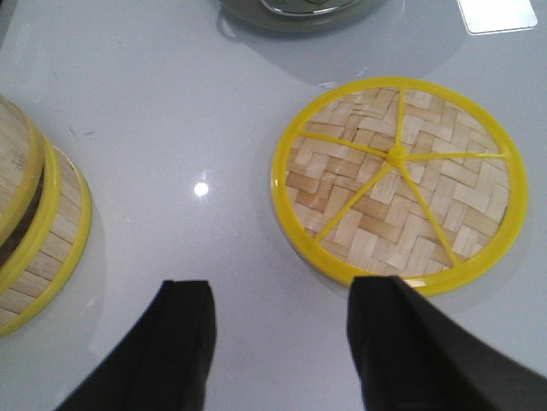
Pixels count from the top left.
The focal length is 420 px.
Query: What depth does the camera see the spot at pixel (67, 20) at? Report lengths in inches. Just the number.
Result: 22
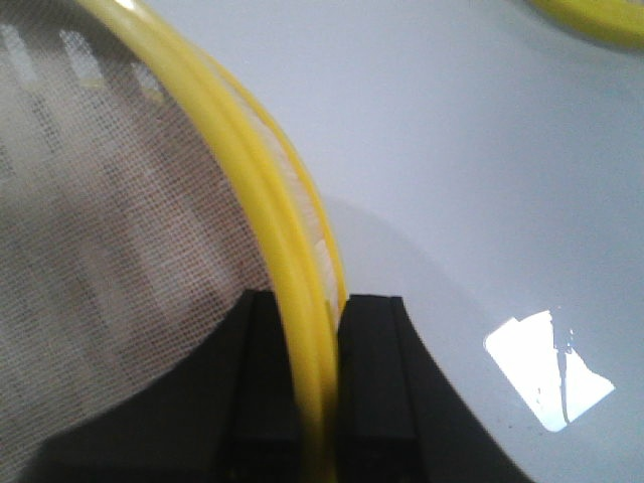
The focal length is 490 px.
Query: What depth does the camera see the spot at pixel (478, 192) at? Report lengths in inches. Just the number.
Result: 11
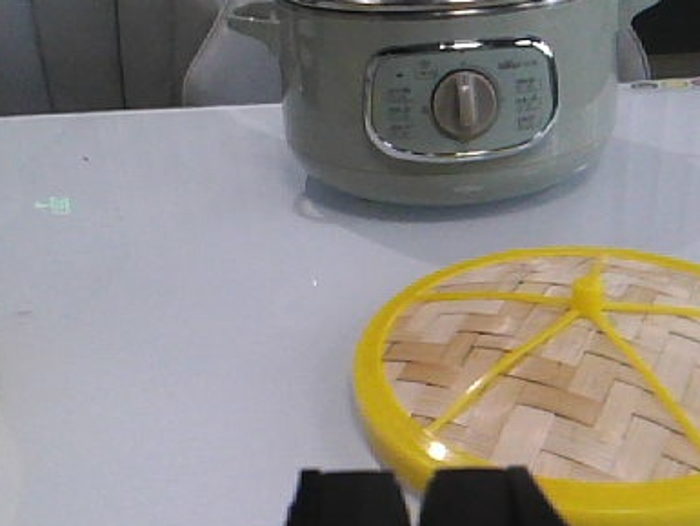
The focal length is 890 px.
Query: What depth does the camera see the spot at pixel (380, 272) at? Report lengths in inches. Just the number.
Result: 22
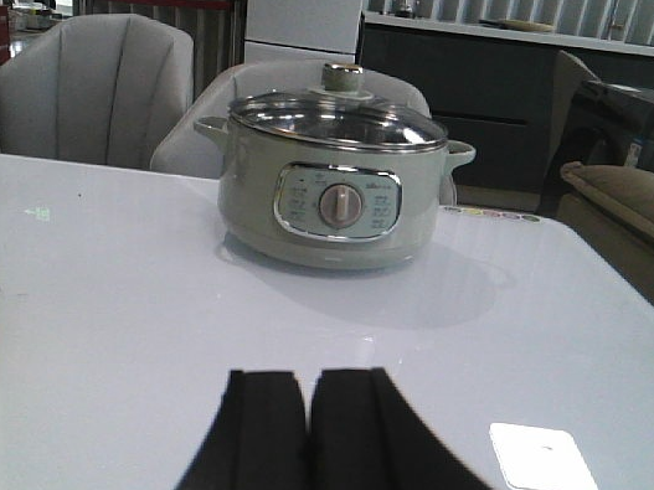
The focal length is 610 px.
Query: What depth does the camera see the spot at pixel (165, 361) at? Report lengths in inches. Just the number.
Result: 18
